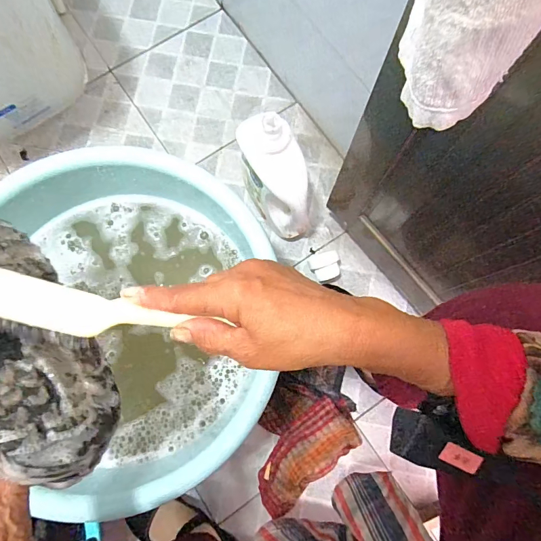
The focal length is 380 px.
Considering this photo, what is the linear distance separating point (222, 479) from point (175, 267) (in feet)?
1.336

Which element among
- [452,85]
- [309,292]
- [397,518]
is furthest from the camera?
[397,518]

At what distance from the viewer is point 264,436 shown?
699 millimetres

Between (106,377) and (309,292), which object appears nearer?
(309,292)

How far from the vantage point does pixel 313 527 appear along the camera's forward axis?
1.770 feet

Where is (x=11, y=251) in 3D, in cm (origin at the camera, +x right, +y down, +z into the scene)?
(-21.6, -1.6, 31.7)

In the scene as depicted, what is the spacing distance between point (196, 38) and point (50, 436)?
35.80 inches

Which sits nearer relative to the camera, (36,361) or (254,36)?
(36,361)

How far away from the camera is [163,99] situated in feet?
2.781

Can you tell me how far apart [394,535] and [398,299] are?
0.424m

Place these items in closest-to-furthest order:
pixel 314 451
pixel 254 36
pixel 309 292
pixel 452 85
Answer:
1. pixel 452 85
2. pixel 309 292
3. pixel 314 451
4. pixel 254 36

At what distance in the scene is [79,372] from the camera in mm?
280

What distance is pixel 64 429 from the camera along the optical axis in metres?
0.254

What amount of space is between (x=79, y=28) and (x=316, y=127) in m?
0.603

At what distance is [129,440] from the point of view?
0.503 meters

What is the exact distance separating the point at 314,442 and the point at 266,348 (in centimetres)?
51.0

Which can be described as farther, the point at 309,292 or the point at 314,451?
the point at 314,451

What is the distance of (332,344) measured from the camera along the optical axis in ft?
0.734

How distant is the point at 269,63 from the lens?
86.7 cm

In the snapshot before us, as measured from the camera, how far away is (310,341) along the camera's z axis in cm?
22.5

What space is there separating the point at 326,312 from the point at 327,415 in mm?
509

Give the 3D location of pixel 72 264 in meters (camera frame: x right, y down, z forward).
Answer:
(-0.288, -0.009, 0.553)

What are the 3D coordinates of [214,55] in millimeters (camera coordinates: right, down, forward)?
(-129, -494, 876)
